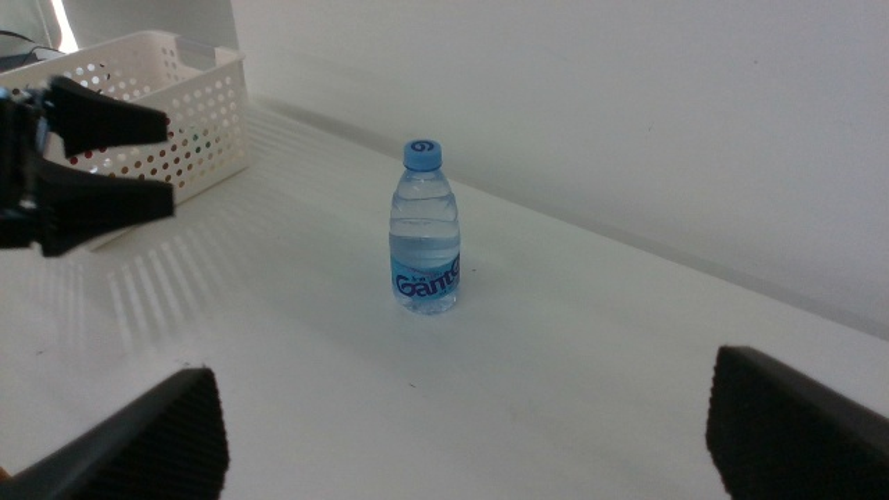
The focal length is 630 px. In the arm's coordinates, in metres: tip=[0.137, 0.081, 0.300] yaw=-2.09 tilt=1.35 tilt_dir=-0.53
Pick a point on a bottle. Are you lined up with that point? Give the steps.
Bottle: at (424, 229)
Going straight down, the gripper lands: below the picture
Gap right in the picture ≈ -0.017 m
Gap up in the picture ≈ 0.390 m
Picture right, in the arm's axes = (cos(yaw), sin(yaw)) = (cos(-2.09), sin(-2.09)) = (-0.496, -0.868)
Picture up, in the arm's axes = (-sin(yaw), cos(yaw)) = (0.868, -0.496)
Move = gap right × picture right + gap up × picture up = -0.017 × (-0.496, -0.868) + 0.390 × (0.868, -0.496) = (0.347, -0.179) m
Target = tip + move = (0.137, 0.081) + (0.347, -0.179) = (0.484, -0.098) m
Distance to move = √(0.347² + (-0.179)²) = 0.390 m
Lined up (within 0.02 m)? 0.390 ≥ 0.02, so no
